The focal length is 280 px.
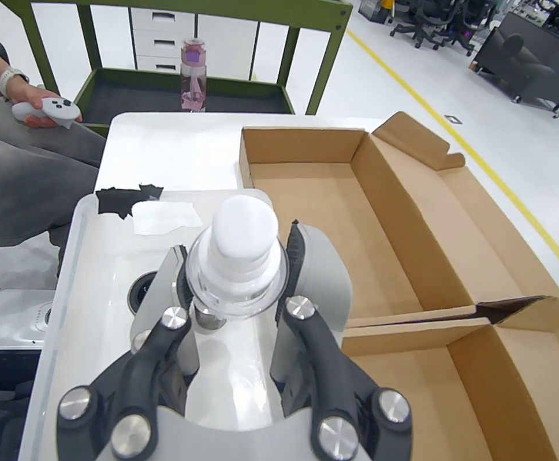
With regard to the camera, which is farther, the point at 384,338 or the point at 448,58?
the point at 448,58

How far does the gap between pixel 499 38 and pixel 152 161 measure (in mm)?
3920

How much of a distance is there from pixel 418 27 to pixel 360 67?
1.547m

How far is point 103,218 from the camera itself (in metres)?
0.282

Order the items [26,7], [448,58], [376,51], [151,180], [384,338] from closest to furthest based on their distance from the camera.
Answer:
[384,338] < [151,180] < [26,7] < [376,51] < [448,58]

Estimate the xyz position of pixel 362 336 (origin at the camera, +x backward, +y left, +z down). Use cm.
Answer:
(-26.0, -7.8, 9.9)

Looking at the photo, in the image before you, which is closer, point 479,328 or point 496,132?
point 479,328

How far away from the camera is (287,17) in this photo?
1.872 ft

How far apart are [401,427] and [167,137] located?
534mm

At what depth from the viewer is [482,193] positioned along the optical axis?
0.547 m

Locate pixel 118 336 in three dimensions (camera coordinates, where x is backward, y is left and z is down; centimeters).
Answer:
(-27.4, 17.5, 11.5)

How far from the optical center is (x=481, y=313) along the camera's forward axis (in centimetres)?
30.3

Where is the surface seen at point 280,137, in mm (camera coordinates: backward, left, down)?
(-454, 0, -151)

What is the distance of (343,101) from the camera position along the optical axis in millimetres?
2055

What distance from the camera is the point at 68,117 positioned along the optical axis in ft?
1.636

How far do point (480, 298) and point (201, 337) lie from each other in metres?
0.315

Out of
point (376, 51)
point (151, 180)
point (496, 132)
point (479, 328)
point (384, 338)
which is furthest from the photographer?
point (376, 51)

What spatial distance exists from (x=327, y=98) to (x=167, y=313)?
7.234ft

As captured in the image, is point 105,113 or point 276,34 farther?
point 276,34

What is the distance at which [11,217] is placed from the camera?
16.34 inches

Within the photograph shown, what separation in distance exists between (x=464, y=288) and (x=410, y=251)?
0.087m

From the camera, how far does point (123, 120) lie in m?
0.501

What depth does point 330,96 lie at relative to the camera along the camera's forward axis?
2073 millimetres
